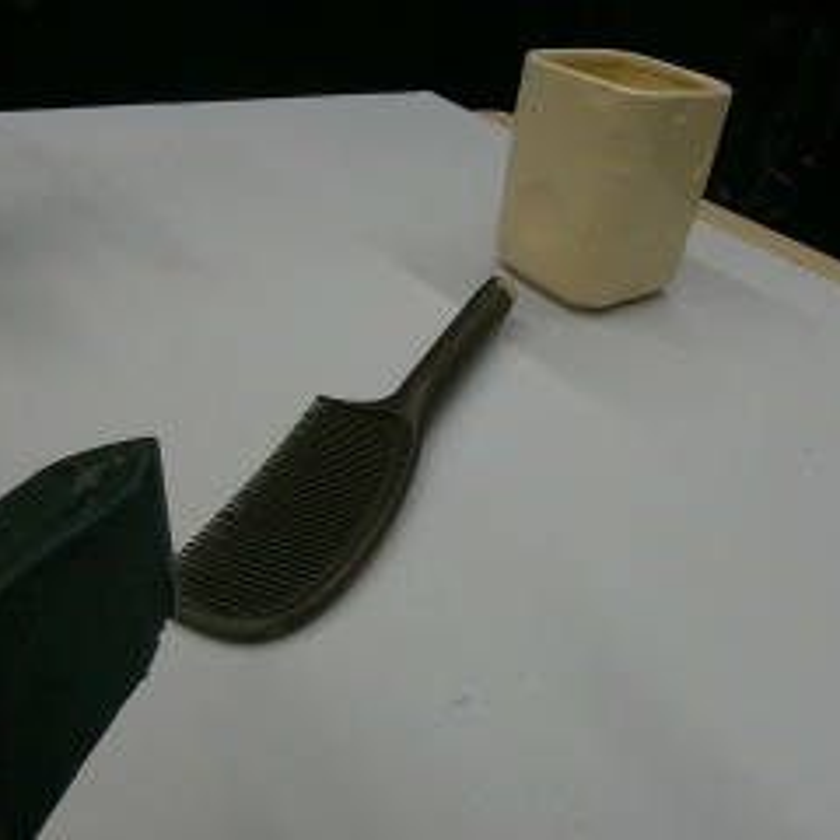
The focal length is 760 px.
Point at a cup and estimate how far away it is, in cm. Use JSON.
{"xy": [617, 127], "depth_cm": 33.0}
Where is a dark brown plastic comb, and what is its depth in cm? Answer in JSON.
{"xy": [278, 554], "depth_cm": 22.6}
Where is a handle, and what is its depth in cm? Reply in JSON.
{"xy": [453, 351], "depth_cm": 31.3}
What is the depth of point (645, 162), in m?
0.34
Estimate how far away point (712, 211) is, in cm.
59.2
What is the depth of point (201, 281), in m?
0.37
